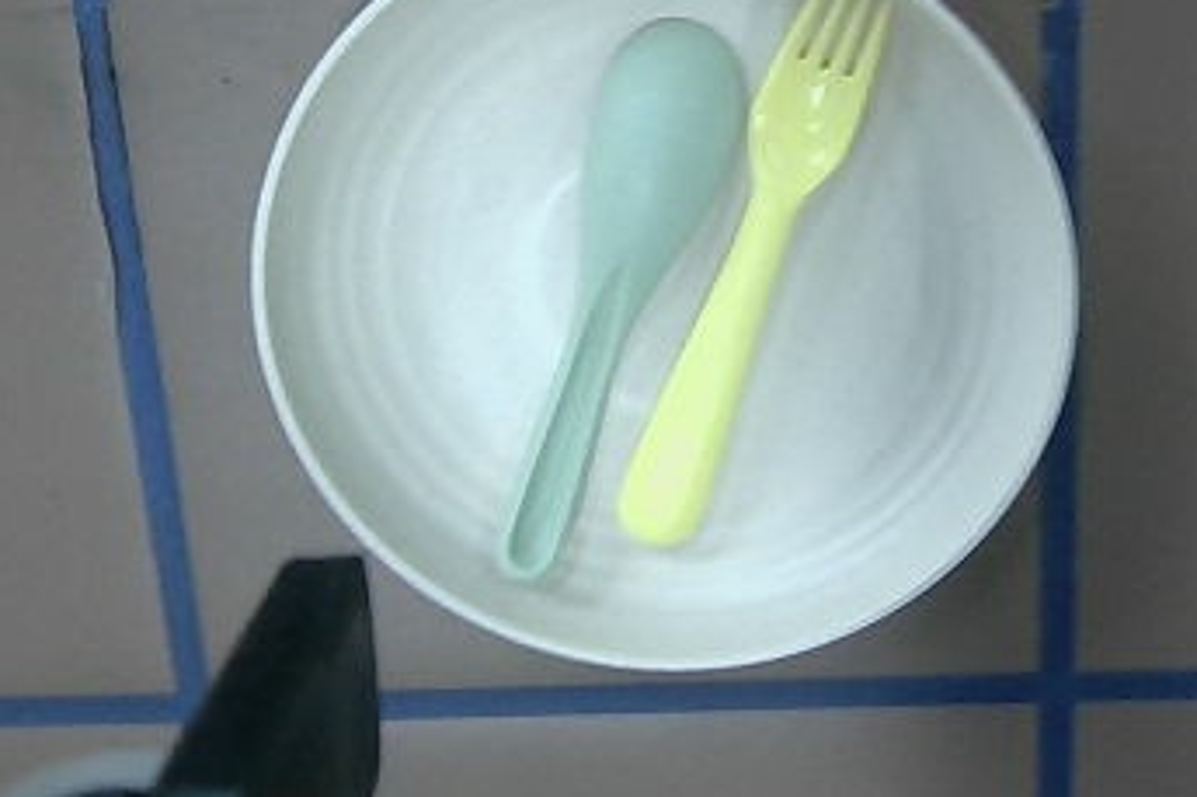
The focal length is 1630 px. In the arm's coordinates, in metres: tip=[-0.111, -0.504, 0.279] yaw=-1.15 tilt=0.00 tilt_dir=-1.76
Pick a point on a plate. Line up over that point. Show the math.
Plate: pixel (415, 248)
Spot straight below the gripper: (807, 140)
Offset right in the image ≈ -0.102 m
Offset up in the image ≈ -0.029 m
Image right, in the arm's axes = (cos(yaw), sin(yaw)) = (cos(-1.15), sin(-1.15)) = (0.408, -0.913)
Image up, in the arm's axes = (-sin(yaw), cos(yaw)) = (0.913, 0.408)
Move = offset right * image right + offset up * image up = -0.102 * (0.408, -0.913) + (-0.029) * (0.913, 0.408) = (-0.068, 0.081) m
Goal = tip + move = (-0.111, -0.504) + (-0.068, 0.081) = (-0.179, -0.423) m
Distance to move = sqrt((-0.068)^2 + 0.081^2) = 0.106 m
Lined up to begin with (within 0.02 m)? 0.106 >= 0.02, so no
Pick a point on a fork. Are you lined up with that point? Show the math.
Fork: pixel (819, 85)
Spot straight below the gripper: (807, 140)
Offset right in the image ≈ 0.003 m
Offset up in the image ≈ 0.014 m
Image right, in the arm's axes = (cos(yaw), sin(yaw)) = (cos(-1.15), sin(-1.15)) = (0.408, -0.913)
Image up, in the arm's axes = (-sin(yaw), cos(yaw)) = (0.913, 0.408)
Move = offset right * image right + offset up * image up = 0.003 * (0.408, -0.913) + 0.014 * (0.913, 0.408) = (0.014, 0.003) m
Goal = tip + move = (-0.111, -0.504) + (0.014, 0.003) = (-0.097, -0.501) m
Distance to move = sqrt(0.014^2 + 0.003^2) = 0.014 m
Lined up (within 0.02 m)? 0.014 < 0.02, so yes
